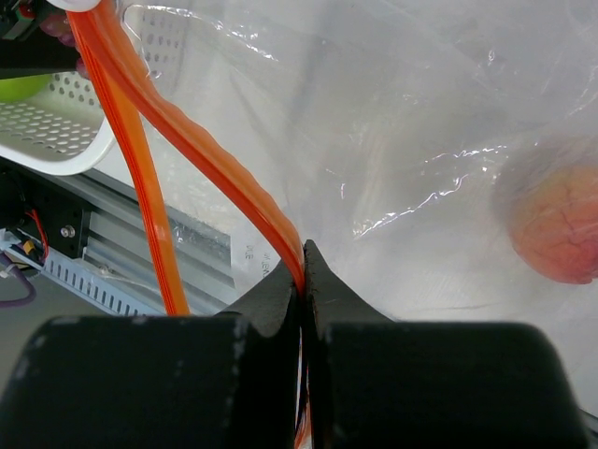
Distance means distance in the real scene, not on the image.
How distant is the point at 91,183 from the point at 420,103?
1.107 feet

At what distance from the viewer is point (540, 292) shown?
0.886ft

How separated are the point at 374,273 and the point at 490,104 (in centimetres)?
15.4

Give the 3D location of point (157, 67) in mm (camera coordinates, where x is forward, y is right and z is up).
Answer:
(305, -107, 121)

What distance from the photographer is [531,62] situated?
9.55 inches

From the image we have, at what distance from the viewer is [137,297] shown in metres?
0.403

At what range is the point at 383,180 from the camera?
0.289 metres

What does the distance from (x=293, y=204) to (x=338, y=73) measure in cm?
11.0

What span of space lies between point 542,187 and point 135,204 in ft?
1.183

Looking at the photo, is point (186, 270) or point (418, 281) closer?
point (418, 281)

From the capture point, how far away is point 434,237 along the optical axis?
0.938 feet

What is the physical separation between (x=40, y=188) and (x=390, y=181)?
0.367m

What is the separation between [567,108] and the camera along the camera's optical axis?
0.792ft

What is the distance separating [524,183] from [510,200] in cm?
1.5

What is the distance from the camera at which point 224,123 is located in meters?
0.323

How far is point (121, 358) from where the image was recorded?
0.041 meters

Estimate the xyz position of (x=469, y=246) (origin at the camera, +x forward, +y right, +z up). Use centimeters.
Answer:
(27.9, 13.9, -2.3)

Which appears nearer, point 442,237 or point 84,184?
point 442,237

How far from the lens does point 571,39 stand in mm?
234

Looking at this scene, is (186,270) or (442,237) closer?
(442,237)

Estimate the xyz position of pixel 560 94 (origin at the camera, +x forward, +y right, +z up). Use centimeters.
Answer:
(24.1, 18.2, 8.1)
